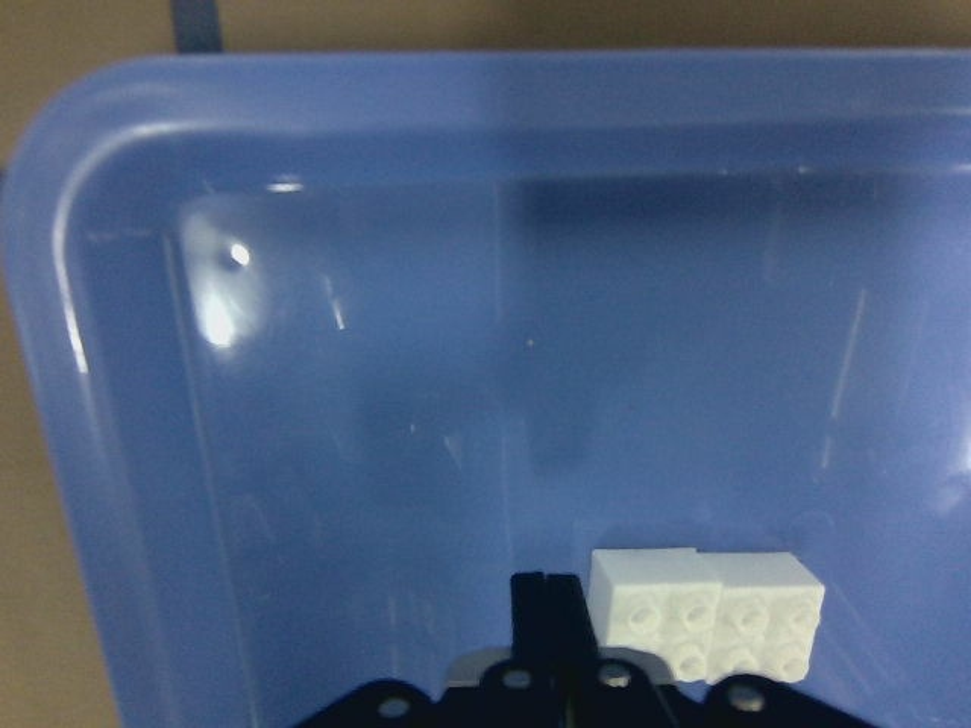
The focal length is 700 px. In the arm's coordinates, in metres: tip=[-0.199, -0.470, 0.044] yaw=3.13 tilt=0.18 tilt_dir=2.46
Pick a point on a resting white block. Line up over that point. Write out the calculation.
Resting white block: pixel (722, 615)
Going straight down, the gripper lands at: (511, 530)
Offset right in the image ≈ 0.056 m
Offset up in the image ≈ -0.021 m
Image right, in the arm's axes = (cos(yaw), sin(yaw)) = (cos(3.13), sin(3.13)) = (-1.000, 0.012)
Image up, in the arm's axes = (-sin(yaw), cos(yaw)) = (-0.012, -1.000)
Move = offset right * image right + offset up * image up = 0.056 * (-1.000, 0.012) + (-0.021) * (-0.012, -1.000) = (-0.056, 0.022) m
Target = tip + move = (-0.199, -0.470) + (-0.056, 0.022) = (-0.255, -0.448) m
Distance to move = sqrt((-0.056)^2 + 0.022^2) = 0.060 m
Lined up before the move (within 0.02 m)? 0.060 >= 0.02, so no
